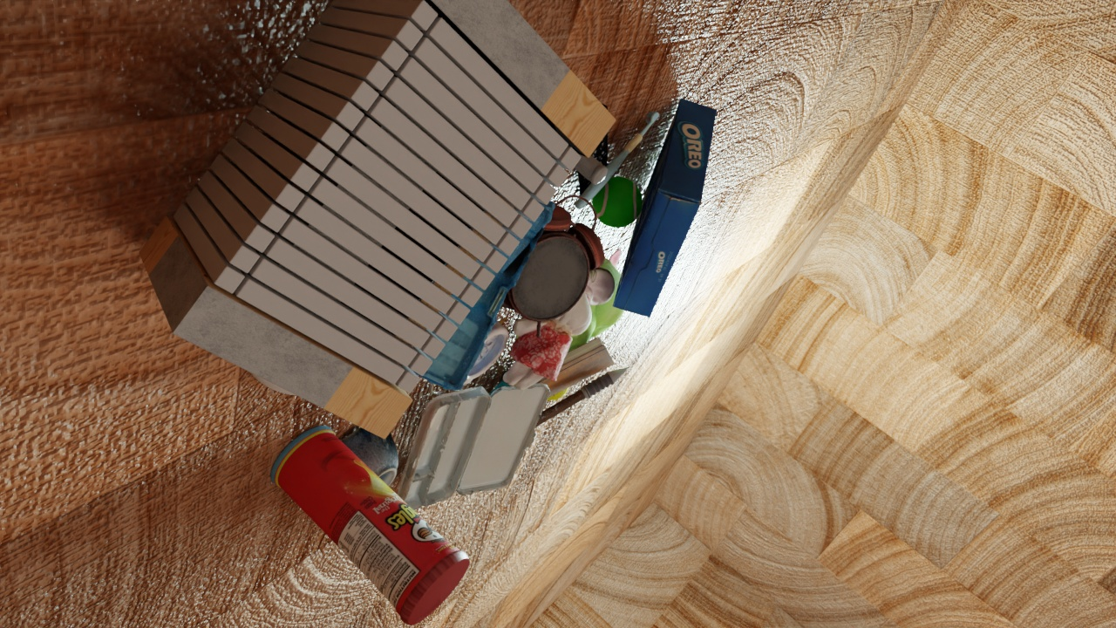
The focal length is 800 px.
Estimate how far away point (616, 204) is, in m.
1.000
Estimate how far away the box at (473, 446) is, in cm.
107.1
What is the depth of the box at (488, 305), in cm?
78.2
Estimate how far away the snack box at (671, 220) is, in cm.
105.6
